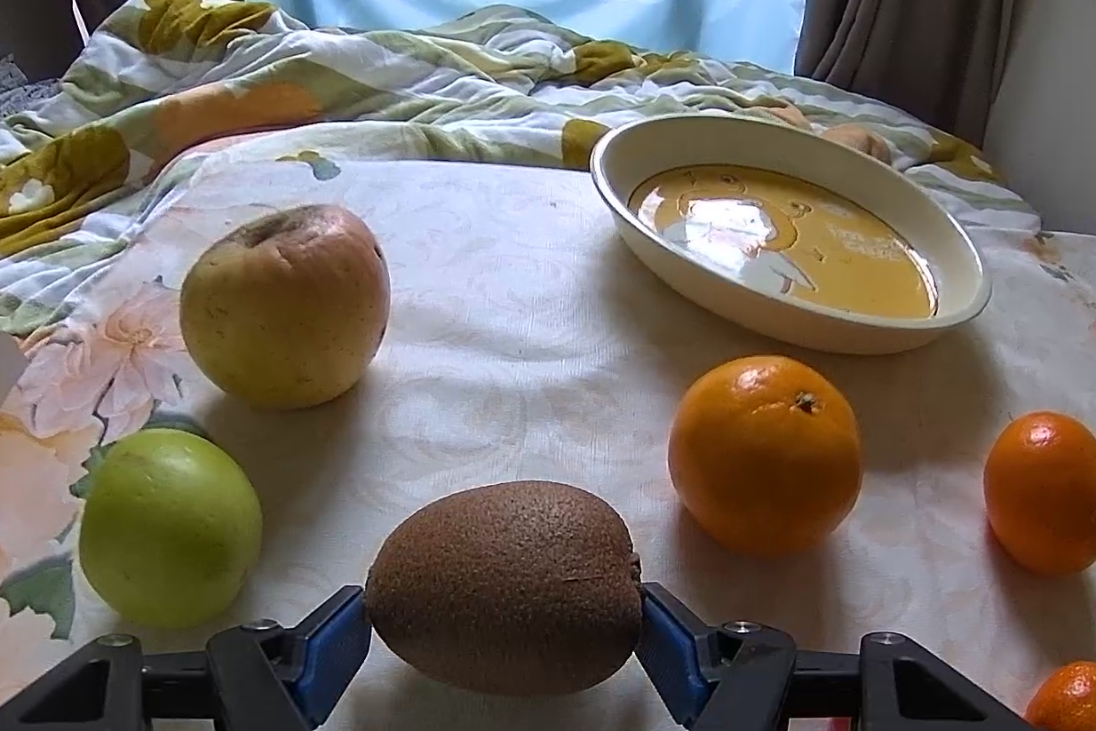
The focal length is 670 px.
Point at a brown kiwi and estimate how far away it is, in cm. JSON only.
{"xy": [506, 588], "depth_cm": 12.2}
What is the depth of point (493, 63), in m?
0.892
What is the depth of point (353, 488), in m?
0.197
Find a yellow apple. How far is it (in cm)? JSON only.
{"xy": [284, 304], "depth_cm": 17.8}
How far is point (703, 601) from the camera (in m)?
0.173
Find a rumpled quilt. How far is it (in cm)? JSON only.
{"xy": [58, 139], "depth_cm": 69.6}
